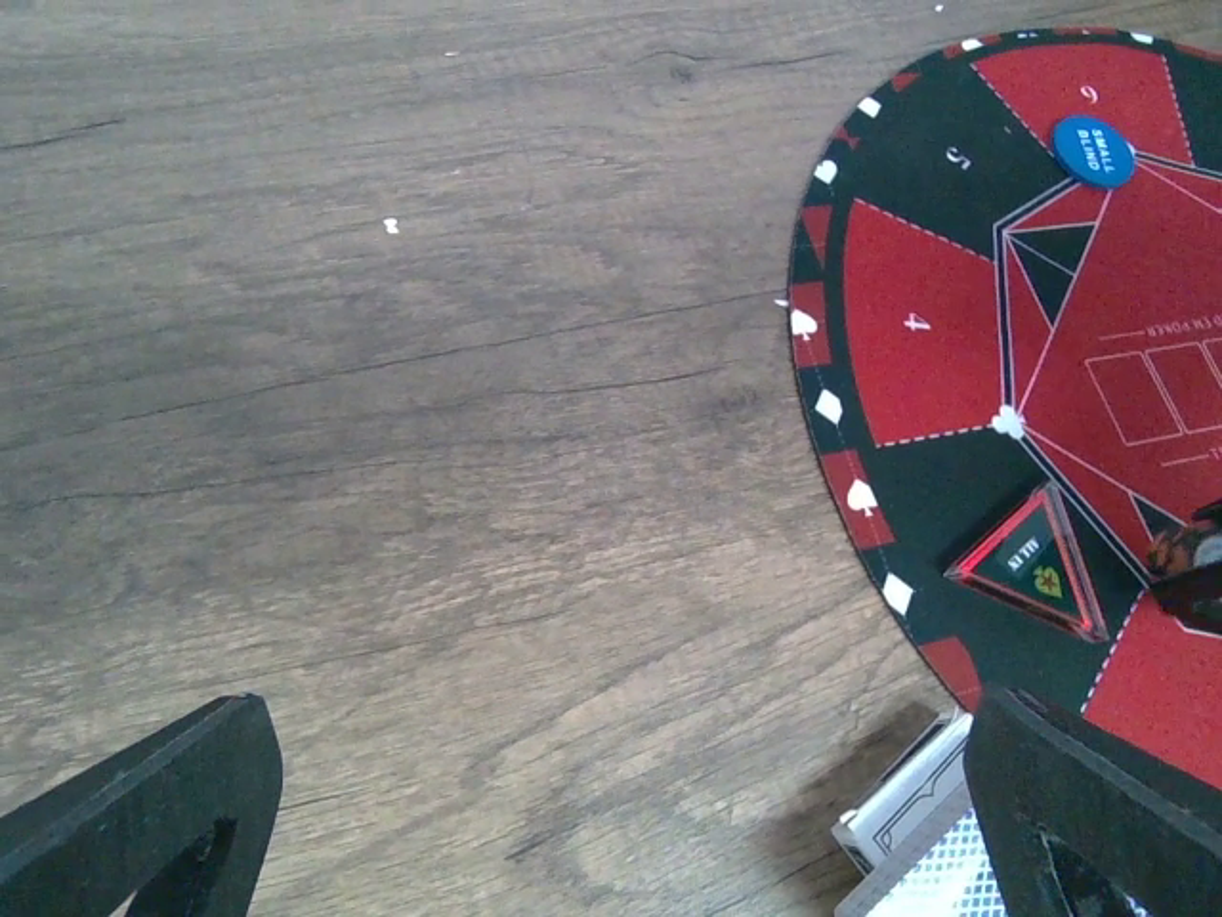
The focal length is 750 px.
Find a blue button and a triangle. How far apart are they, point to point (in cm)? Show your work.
Blue button: at (1093, 151), depth ≈ 41.4 cm
Triangle: at (1028, 564), depth ≈ 31.1 cm
Gap in the image plane ≈ 23.6 cm
Depth gap = 41.4 - 31.1 = 10.3 cm
Straight-line distance = sqrt(gap in the image plane^2 + depth gap^2) = sqrt(23.6^2 + 10.3^2) = 25.7 cm
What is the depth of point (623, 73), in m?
0.38
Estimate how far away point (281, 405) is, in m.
0.29
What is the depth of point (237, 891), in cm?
8.5
